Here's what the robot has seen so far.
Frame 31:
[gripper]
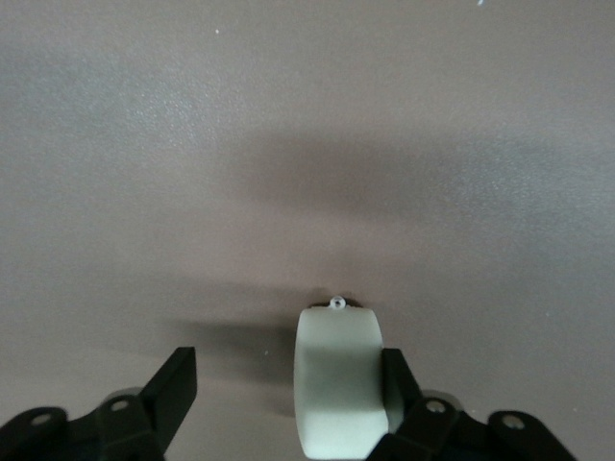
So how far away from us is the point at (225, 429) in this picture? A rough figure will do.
18 cm
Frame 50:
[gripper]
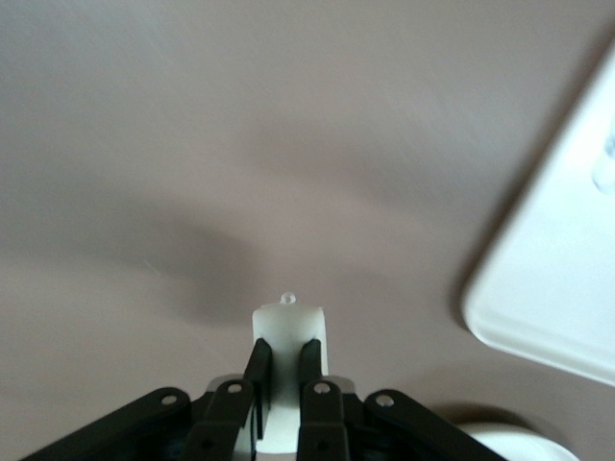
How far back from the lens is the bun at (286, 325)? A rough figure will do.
15 cm
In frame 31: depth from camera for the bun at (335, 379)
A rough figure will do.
13 cm
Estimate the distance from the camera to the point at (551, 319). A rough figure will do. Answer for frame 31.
17 cm
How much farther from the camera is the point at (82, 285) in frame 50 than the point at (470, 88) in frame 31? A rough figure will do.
8 cm
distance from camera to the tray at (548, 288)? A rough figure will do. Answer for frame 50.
25 cm
